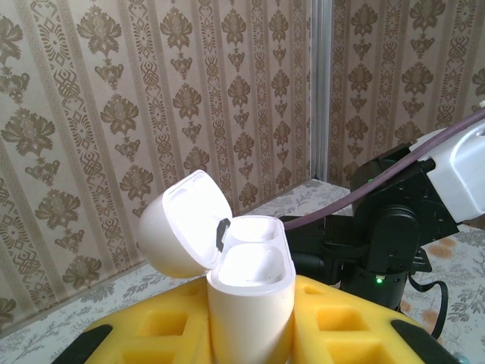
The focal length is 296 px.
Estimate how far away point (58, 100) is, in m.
0.467
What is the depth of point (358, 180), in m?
0.265
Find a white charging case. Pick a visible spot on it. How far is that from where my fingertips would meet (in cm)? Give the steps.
Where the fingertips would meet: at (250, 290), depth ≈ 9.4 cm
White charging case: at (258, 327), depth ≈ 6.4 cm
Ahead = object depth − fingertip depth = 6.4 − 9.4 = -3.0 cm
Right of the fingertips ≈ 0.1 cm
Down from the fingertips ≈ -0.3 cm
Total distance = √(ahead² + right² + down²) = √((-3.0)² + 0.1² + (-0.3)²) = 3.0 cm
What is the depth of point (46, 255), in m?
0.511
